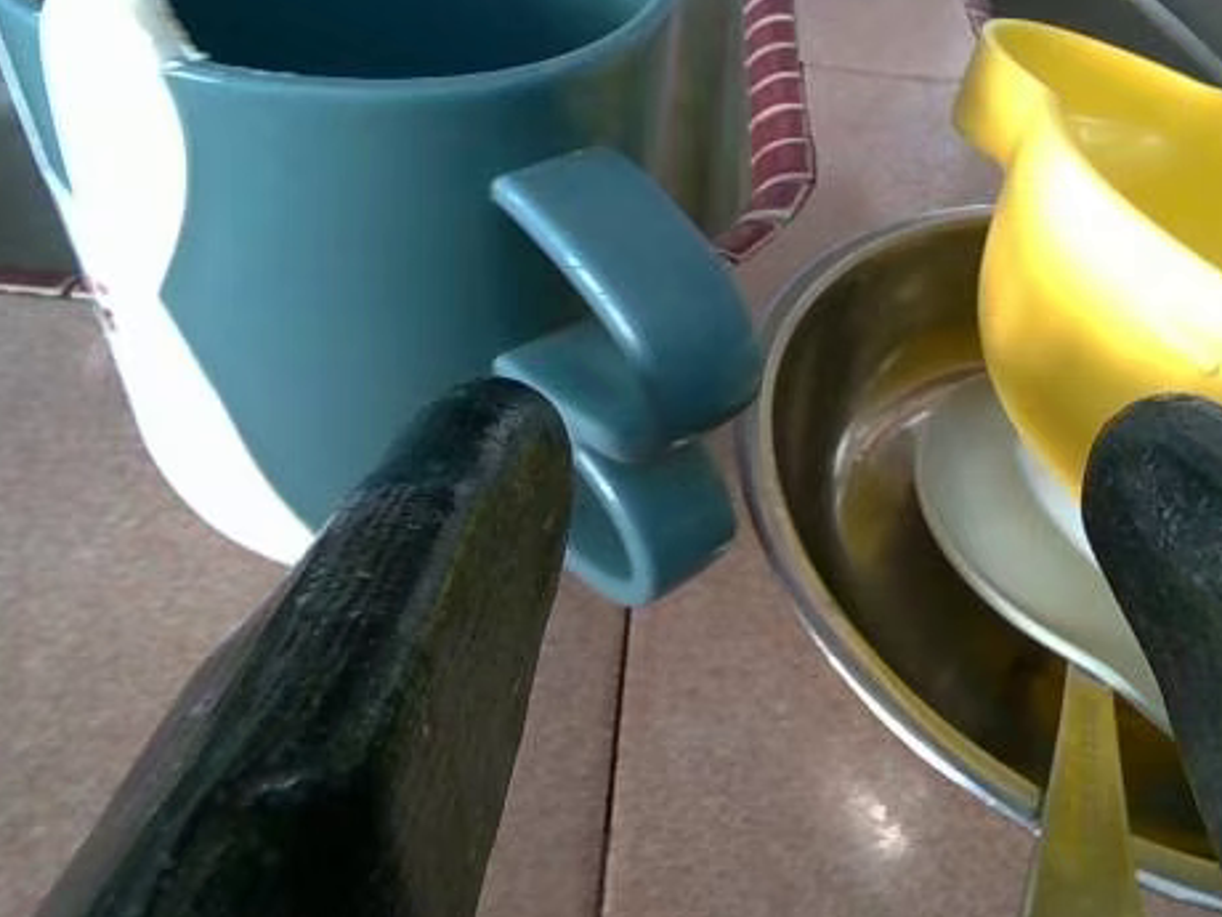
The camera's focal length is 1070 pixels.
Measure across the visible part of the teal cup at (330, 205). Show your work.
Physical span ~ 7.1 cm
Opposite edges: (77, 257), (658, 138)
Apparent span = sqrt((658 - 77)**2 + (257 - 138)**2) = 593 px
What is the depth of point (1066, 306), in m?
0.14
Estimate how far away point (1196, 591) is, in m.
0.08
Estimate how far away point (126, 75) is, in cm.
10.0
